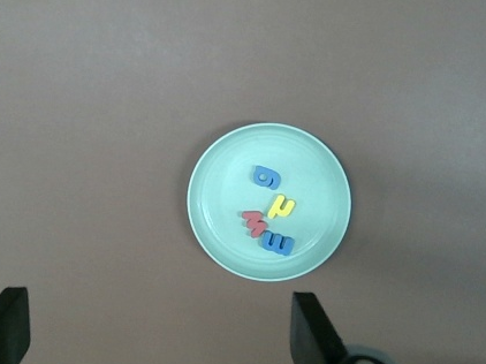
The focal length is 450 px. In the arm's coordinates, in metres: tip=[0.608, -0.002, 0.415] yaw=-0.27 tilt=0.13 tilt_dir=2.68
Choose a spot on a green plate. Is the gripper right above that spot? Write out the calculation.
Green plate: at (225, 189)
Going straight down, the gripper lands at: (222, 172)
Offset right in the image ≈ 0.003 m
Offset up in the image ≈ -0.022 m
Image right, in the arm's axes = (cos(yaw), sin(yaw)) = (cos(-0.27), sin(-0.27)) = (0.964, -0.267)
Image up, in the arm's axes = (-sin(yaw), cos(yaw)) = (0.267, 0.964)
Move = offset right × image right + offset up × image up = 0.003 × (0.964, -0.267) + (-0.022) × (0.267, 0.964) = (-0.003, -0.022) m
Target = tip + move = (0.608, -0.002) + (-0.003, -0.022) = (0.605, -0.024) m
Distance to move = √((-0.003)² + (-0.022)²) = 0.022 m
Lined up (within 0.02 m)? 0.022 ≥ 0.02, so no
